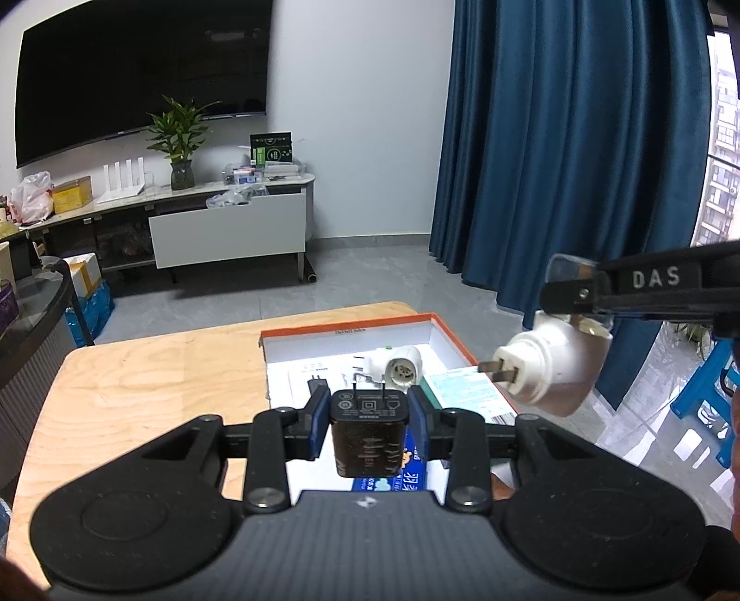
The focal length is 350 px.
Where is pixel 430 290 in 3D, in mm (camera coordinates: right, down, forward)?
(275, -112, 1534)

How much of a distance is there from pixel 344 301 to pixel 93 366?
107.5 cm

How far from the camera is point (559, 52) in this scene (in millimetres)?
830

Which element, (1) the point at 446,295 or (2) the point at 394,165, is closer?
(1) the point at 446,295

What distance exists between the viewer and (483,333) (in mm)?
1247

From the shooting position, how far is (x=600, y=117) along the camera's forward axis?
2.578 ft

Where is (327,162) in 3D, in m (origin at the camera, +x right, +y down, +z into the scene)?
(-0.209, -0.772, 1.611)

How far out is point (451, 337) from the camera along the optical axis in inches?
16.79

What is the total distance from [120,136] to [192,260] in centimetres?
79.5

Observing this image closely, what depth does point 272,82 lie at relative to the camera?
1.313 metres

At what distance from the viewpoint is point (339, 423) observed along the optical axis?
127mm

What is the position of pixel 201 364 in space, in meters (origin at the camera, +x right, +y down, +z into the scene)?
(-0.222, 0.064, 0.416)

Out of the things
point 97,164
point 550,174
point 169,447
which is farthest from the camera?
point 97,164

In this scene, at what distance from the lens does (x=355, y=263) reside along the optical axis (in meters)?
1.731

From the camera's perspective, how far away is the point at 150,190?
1.260 m

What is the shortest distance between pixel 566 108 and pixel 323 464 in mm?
1294

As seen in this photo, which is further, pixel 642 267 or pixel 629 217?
pixel 629 217

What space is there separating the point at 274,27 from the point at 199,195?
3.014ft

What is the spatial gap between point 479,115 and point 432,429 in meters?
1.609

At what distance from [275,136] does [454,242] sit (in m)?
1.001

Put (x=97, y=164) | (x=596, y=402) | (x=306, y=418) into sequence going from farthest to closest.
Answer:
(x=97, y=164) > (x=596, y=402) > (x=306, y=418)

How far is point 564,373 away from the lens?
0.473ft
